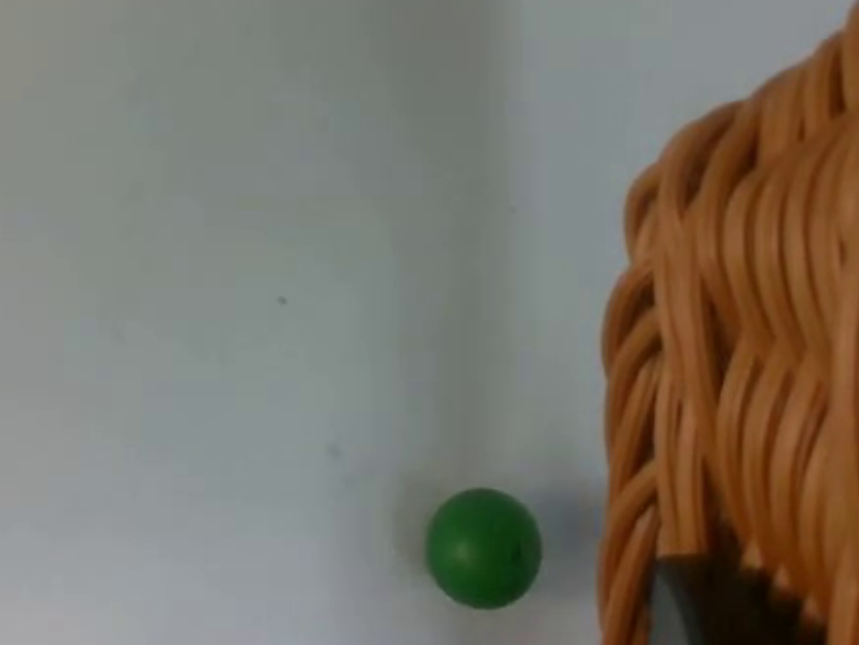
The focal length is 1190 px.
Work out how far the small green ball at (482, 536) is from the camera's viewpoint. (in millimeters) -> 443 millimeters, roughly.
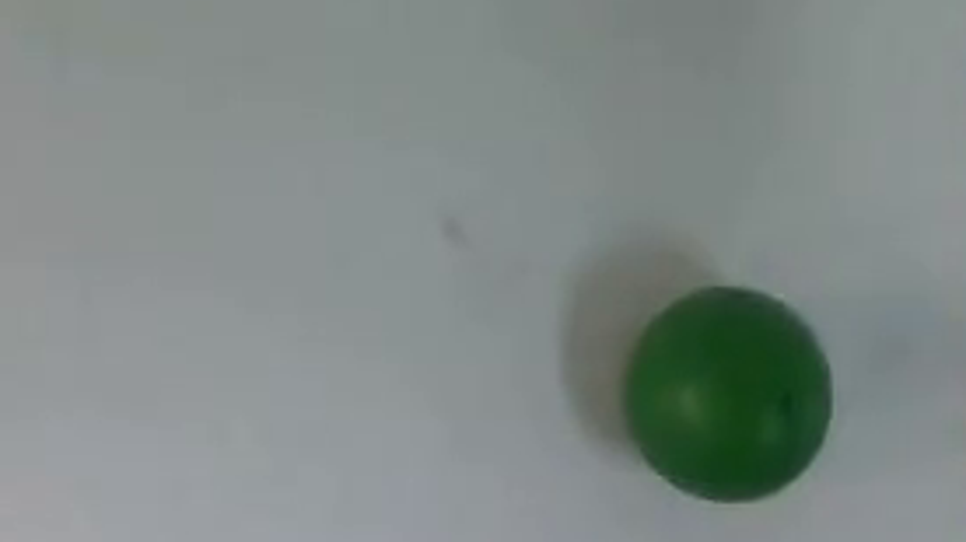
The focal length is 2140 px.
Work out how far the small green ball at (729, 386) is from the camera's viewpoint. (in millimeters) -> 443 millimeters, roughly.
